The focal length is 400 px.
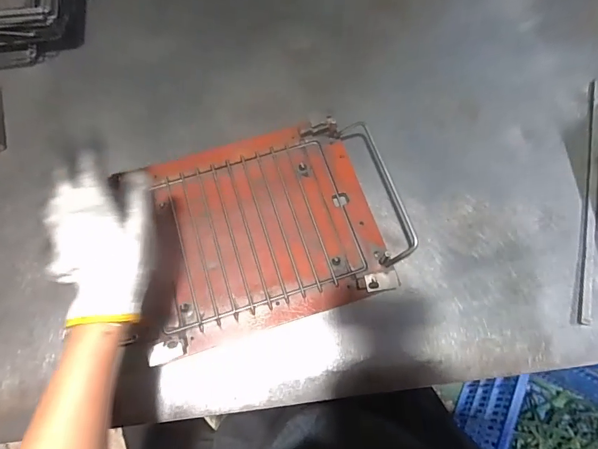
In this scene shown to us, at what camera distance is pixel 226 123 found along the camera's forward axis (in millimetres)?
564

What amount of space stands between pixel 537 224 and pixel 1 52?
2.509 feet

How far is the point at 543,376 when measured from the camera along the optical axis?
1.059 metres

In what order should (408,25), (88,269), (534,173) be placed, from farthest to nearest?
(408,25) → (534,173) → (88,269)

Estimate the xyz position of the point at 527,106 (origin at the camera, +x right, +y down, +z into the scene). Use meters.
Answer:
(0.324, -0.168, 0.569)

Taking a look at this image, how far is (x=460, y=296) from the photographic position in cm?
47.3

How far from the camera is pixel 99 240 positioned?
0.362 m

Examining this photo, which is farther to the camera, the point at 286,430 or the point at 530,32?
the point at 530,32

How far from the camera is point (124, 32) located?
2.079 ft

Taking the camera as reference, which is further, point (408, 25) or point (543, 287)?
point (408, 25)

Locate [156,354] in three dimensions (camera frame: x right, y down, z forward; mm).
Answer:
(-151, 137, 424)

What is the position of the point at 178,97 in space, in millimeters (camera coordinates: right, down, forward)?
(-177, -188, 591)

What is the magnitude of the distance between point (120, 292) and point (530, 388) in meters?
1.113

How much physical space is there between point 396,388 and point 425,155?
295 mm

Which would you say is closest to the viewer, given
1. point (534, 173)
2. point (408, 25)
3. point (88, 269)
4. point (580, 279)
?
point (88, 269)

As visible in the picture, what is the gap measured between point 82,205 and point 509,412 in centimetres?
84.1

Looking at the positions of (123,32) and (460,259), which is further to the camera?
(123,32)

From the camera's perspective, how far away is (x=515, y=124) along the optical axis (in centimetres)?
56.1

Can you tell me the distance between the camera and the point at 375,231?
489 mm

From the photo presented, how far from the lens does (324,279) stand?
46.9cm

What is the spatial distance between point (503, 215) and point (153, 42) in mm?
574

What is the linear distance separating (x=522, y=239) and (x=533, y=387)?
0.778m

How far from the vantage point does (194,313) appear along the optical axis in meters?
0.456
